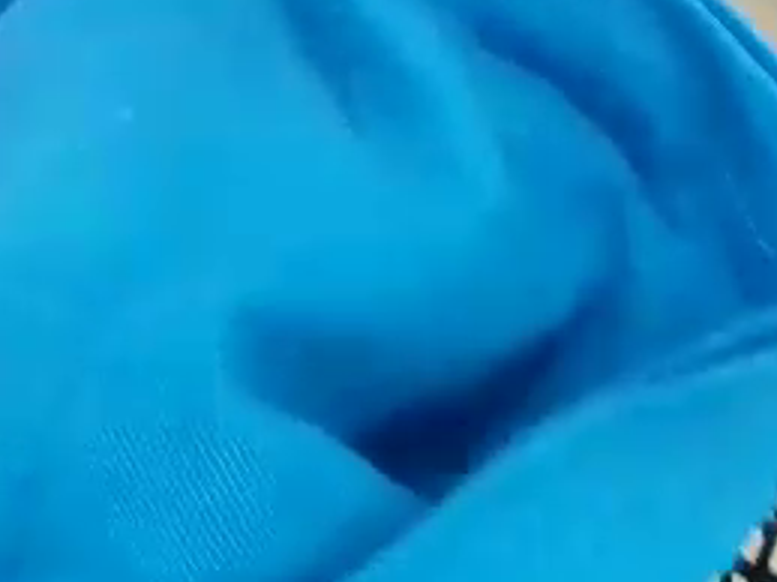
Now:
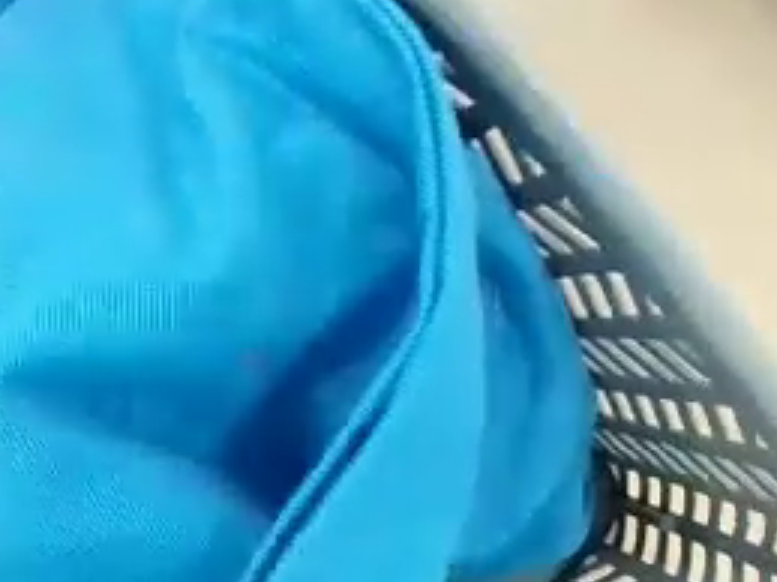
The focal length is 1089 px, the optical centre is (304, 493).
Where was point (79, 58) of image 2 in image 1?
out of view
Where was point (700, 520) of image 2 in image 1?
out of view
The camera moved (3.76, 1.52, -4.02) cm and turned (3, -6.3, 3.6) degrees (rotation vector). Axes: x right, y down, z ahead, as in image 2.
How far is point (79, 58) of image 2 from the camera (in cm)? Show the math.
In image 1: out of view, so can't triangulate
Estimated depth ≈ 18.5 cm
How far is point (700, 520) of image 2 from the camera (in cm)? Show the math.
In image 1: out of view, so can't triangulate
Estimated depth ≈ 26.2 cm
